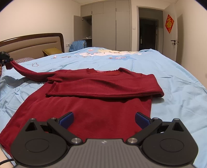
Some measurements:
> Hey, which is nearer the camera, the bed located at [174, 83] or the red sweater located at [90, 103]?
The red sweater
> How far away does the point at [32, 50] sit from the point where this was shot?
137 cm
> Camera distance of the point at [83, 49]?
162 cm
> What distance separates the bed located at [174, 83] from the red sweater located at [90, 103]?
36 cm
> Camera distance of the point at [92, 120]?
19 cm
